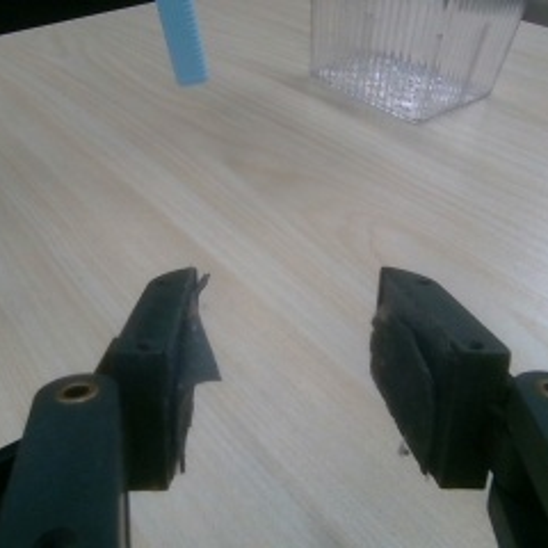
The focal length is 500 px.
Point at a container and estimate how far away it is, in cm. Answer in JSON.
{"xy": [412, 51], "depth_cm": 27.2}
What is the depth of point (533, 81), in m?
0.341
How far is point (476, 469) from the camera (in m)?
0.076
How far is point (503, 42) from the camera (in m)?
0.293
